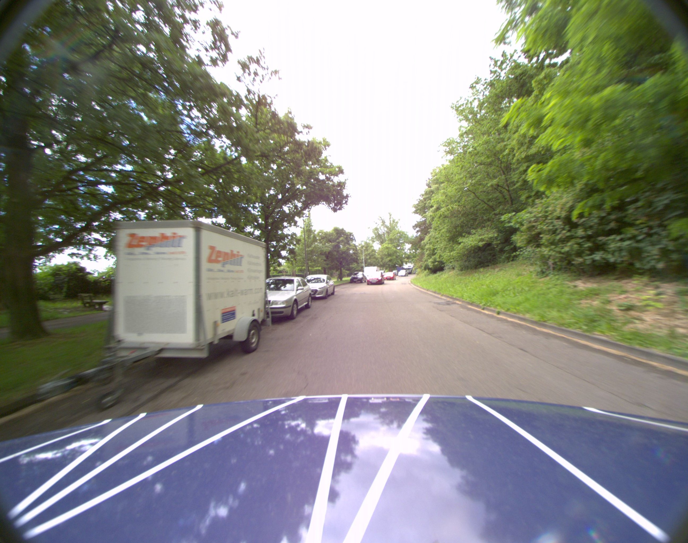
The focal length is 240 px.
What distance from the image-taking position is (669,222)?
5.24 meters

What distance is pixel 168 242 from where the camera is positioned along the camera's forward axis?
3.56 m

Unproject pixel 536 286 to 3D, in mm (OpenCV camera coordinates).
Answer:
(7339, 475, 9262)

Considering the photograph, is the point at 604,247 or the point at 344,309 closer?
the point at 604,247

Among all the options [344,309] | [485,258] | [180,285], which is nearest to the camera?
[180,285]

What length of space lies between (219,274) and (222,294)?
1.22 feet

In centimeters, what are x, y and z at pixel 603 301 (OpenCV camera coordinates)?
(646, 68, 603)

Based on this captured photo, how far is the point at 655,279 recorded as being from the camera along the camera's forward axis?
580cm

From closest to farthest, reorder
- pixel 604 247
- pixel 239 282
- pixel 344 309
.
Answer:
pixel 239 282, pixel 604 247, pixel 344 309

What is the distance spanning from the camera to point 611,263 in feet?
21.3

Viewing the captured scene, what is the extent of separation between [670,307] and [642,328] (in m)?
0.96

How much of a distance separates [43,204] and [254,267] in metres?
4.95

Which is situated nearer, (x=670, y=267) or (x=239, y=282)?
(x=239, y=282)

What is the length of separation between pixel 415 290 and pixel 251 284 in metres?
17.2

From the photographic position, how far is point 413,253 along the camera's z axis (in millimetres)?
79963

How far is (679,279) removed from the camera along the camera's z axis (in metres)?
5.53

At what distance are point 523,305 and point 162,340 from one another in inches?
356

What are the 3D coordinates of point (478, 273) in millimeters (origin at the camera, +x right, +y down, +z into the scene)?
(9180, -52, 16657)

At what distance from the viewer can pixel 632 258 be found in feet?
19.5

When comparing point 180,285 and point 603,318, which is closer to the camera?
point 180,285

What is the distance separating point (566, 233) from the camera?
7508mm

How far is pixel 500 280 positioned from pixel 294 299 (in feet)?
33.4

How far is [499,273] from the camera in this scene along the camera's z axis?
46.1ft
